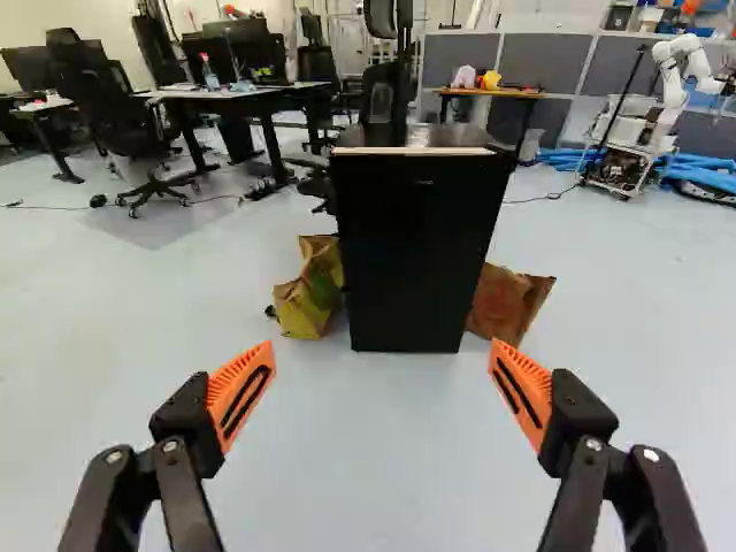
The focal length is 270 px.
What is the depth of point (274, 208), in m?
2.246
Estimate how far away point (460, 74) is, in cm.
265.3
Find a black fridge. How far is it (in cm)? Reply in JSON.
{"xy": [414, 254], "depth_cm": 84.4}
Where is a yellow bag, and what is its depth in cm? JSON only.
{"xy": [308, 297], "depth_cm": 117.1}
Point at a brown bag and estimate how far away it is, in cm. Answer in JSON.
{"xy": [501, 301], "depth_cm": 114.6}
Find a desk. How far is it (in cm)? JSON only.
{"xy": [515, 93], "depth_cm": 251.0}
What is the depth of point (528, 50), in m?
2.541
